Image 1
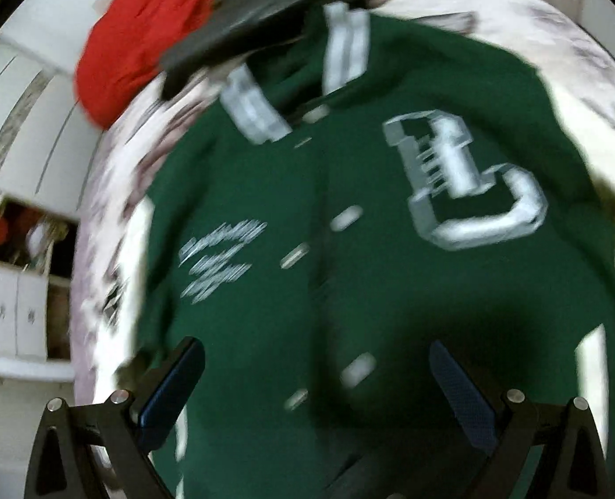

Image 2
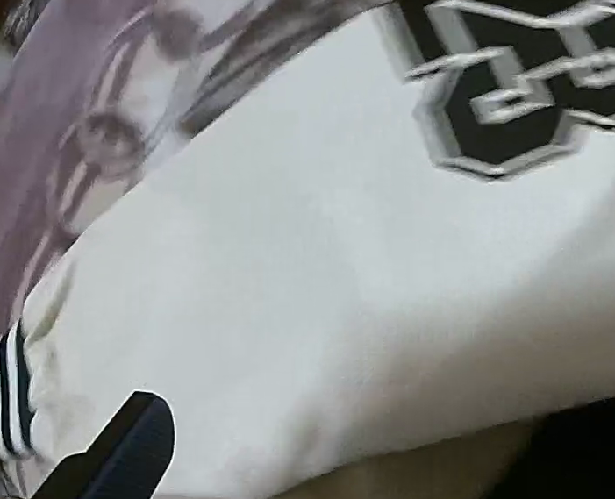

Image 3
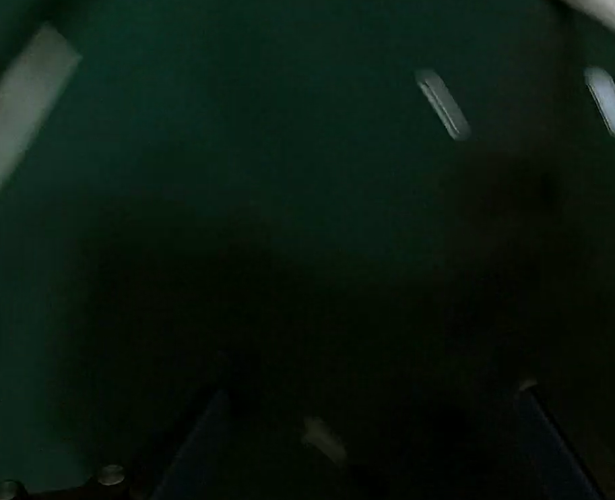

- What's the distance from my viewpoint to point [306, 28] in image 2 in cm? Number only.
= 28.2
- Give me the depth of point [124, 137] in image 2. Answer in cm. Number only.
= 34.7
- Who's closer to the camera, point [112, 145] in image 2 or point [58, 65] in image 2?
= point [112, 145] in image 2
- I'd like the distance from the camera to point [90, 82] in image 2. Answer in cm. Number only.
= 39.2
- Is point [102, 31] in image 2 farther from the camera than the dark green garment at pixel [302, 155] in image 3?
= Yes.
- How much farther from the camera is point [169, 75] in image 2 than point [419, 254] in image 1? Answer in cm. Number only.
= 15.8
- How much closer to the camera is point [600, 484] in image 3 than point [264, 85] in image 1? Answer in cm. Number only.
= 21.2
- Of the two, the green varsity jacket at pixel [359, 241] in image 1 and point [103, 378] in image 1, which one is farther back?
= point [103, 378] in image 1
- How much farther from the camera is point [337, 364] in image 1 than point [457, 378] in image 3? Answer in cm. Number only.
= 5.0
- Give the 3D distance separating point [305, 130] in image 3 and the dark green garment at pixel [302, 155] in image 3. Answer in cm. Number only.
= 0.9
